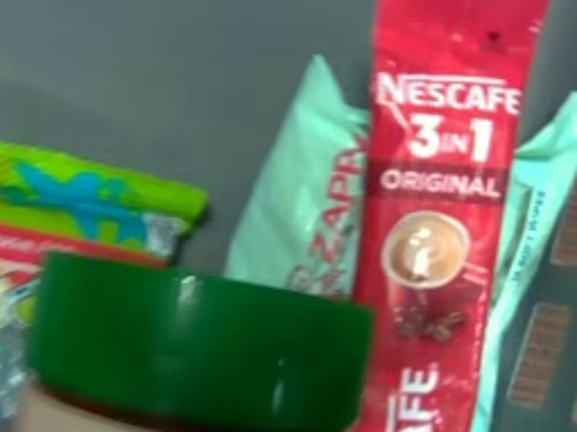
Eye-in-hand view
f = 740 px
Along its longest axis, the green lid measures 0.061 m.
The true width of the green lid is 0.024 m.
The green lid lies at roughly 0.118 m from the camera.
